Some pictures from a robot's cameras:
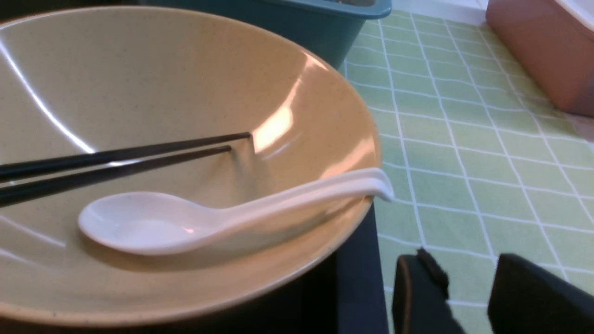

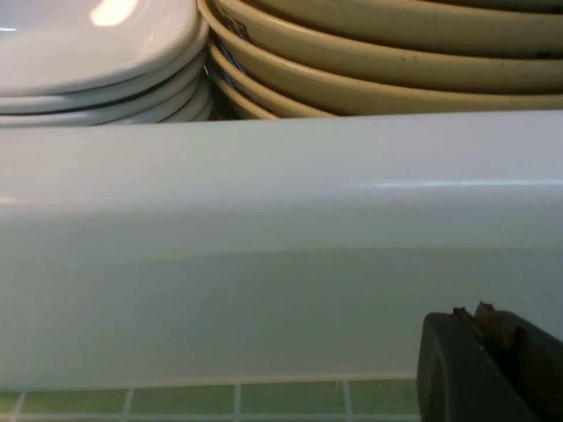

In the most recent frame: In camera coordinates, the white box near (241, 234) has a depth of 0.146 metres.
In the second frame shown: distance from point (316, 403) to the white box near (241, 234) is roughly 0.103 metres
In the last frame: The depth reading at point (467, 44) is 0.193 metres.
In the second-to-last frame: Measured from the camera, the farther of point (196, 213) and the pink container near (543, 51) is the pink container near (543, 51).
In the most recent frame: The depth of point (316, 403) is 0.216 metres.
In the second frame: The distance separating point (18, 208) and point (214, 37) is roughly 0.141 metres.
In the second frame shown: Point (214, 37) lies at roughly 0.247 metres from the camera.
